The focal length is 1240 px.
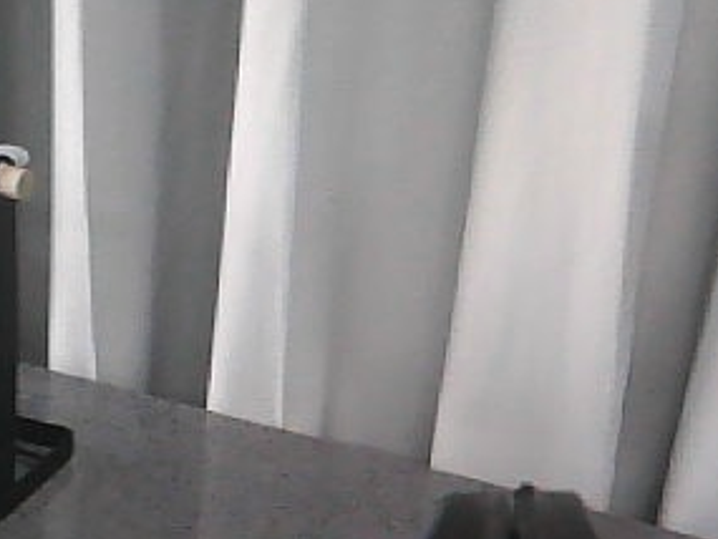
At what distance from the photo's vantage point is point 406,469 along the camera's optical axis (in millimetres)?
694

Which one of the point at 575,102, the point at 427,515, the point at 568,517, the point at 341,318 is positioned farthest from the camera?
the point at 341,318

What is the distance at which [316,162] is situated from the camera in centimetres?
65.8

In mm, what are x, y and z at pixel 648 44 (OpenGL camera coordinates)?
(135, 106, -571)

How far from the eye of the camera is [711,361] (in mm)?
629

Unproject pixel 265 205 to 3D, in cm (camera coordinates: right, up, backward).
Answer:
(-4.9, 3.4, -67.0)

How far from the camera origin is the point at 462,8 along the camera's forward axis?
2.076 feet

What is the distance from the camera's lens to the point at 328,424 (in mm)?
732

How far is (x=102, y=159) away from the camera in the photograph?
0.705 meters

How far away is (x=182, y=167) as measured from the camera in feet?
2.382

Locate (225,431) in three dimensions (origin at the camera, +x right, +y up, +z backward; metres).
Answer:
(-0.074, -0.092, -0.713)

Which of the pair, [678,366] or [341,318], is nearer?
[678,366]

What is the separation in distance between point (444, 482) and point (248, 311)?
145 mm

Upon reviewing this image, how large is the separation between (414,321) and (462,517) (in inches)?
23.16

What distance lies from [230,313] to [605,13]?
0.889 feet

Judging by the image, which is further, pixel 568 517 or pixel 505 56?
pixel 505 56

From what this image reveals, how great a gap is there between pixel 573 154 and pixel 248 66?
17.1cm

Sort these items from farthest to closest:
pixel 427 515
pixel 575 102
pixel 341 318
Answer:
pixel 341 318 → pixel 427 515 → pixel 575 102

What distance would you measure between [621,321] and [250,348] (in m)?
0.213

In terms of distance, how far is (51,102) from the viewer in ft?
2.408

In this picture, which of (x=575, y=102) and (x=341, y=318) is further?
(x=341, y=318)

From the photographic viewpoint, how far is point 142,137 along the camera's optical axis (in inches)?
28.01

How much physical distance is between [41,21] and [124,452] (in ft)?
0.801
